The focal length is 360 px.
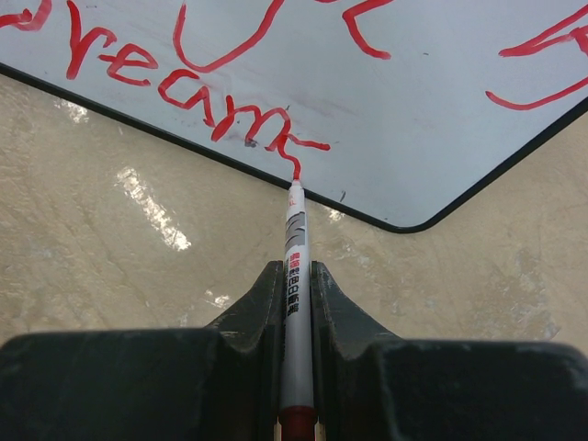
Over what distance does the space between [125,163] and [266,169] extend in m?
0.077

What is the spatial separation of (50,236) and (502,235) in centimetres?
27.2

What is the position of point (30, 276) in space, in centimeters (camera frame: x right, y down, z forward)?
(-14.9, 2.7, 19.6)

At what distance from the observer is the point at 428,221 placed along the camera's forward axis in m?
0.221

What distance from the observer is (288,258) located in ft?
0.451

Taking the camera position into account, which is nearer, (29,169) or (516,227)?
(29,169)

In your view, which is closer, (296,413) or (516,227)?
(296,413)

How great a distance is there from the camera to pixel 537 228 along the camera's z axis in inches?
9.46

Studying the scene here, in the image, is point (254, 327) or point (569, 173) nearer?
point (254, 327)

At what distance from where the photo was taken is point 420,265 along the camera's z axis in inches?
9.08

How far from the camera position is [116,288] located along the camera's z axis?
0.670ft

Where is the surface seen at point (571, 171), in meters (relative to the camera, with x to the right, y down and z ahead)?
(0.180, -0.037, 0.238)

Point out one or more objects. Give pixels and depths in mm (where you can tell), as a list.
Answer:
- whiteboard (413, 101)
- red marker (294, 241): 144 mm

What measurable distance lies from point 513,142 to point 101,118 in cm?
20.7

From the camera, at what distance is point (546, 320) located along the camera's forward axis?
253mm

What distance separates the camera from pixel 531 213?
0.238 m

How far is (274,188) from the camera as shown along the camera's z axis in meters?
0.210

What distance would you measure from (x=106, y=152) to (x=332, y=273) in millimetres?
144
